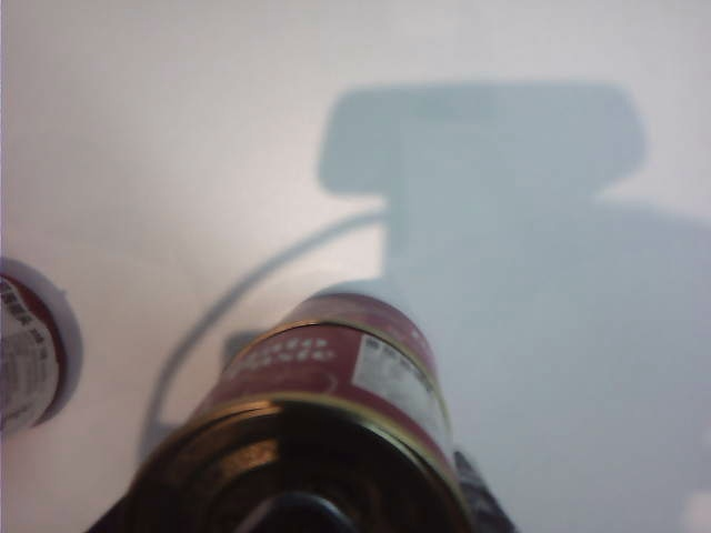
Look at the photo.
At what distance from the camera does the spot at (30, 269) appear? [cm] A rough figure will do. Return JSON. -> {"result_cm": 15}
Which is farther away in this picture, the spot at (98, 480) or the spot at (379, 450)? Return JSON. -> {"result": "spot at (98, 480)"}
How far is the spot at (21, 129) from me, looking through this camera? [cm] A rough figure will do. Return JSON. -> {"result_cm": 15}
